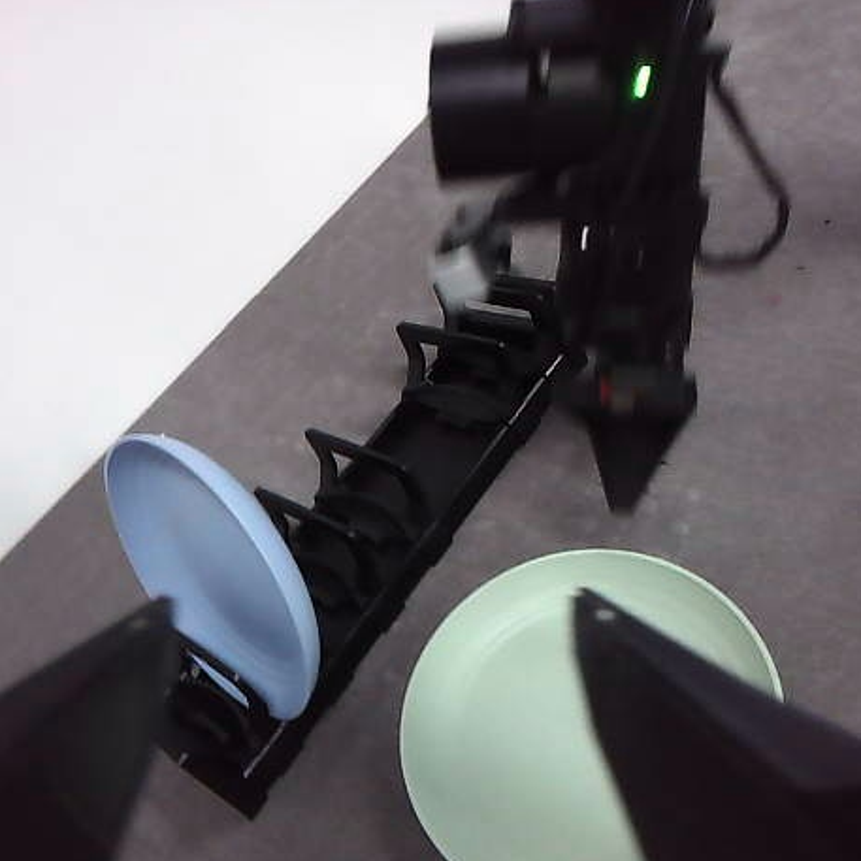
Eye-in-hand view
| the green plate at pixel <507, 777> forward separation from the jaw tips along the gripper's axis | 26.0 cm |
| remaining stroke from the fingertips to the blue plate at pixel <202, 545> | 38.4 cm |
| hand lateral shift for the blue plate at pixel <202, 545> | left by 11.2 cm |
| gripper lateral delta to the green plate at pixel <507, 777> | right by 7.2 cm |
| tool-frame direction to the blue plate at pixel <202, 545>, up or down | down |
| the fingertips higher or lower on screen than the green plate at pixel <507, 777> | higher |
